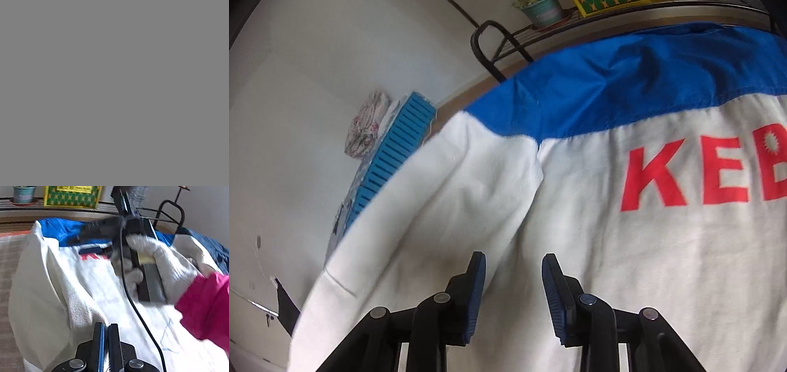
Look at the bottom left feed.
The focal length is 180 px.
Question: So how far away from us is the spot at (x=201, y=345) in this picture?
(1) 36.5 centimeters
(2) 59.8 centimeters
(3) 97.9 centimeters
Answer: (1)

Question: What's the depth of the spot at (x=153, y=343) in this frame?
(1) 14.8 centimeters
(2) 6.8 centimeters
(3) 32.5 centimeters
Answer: (3)

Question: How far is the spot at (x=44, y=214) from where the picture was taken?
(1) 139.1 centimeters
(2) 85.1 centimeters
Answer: (1)

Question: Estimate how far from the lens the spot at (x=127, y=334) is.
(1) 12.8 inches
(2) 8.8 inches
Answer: (1)

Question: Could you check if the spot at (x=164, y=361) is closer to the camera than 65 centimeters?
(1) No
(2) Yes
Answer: (2)

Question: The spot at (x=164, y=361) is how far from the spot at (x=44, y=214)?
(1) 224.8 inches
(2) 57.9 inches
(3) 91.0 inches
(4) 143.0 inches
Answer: (2)

